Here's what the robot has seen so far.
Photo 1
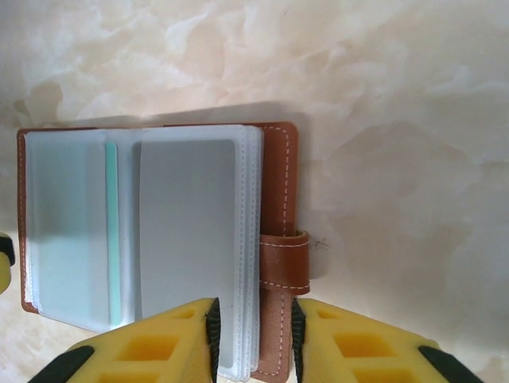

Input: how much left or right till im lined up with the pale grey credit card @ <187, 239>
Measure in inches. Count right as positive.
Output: -1.1
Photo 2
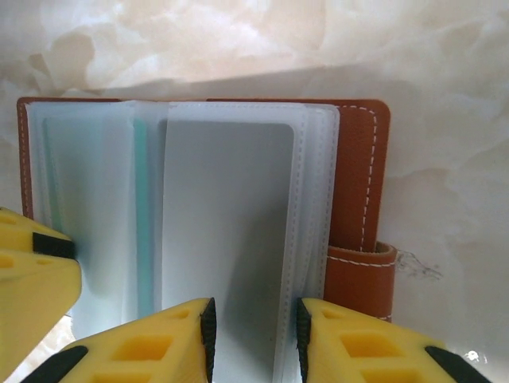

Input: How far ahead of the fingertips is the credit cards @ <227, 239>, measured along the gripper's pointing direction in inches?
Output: 0.6
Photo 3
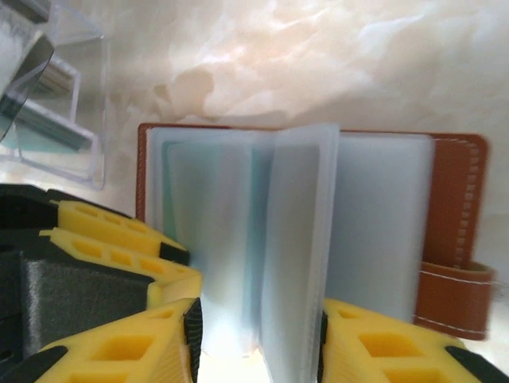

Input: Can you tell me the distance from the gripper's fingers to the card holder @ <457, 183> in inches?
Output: 3.2
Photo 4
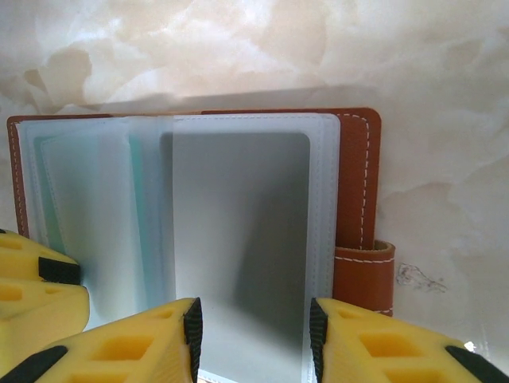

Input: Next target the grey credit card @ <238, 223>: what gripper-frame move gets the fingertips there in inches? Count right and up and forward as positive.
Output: [-0.2, +0.8, +0.6]
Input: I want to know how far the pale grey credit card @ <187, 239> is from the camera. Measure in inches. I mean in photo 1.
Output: 4.8
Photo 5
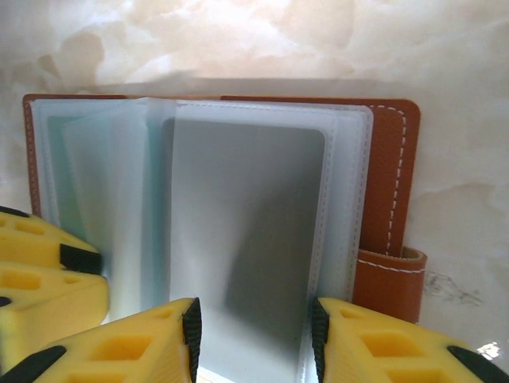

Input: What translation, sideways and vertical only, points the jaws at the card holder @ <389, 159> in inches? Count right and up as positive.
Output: [+1.4, +1.8]
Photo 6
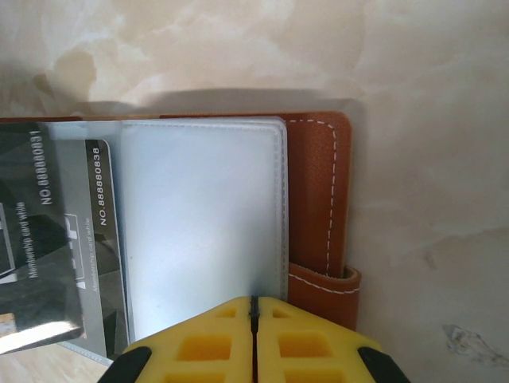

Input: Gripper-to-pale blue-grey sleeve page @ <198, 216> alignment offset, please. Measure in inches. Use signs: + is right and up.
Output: [-0.7, +1.1]
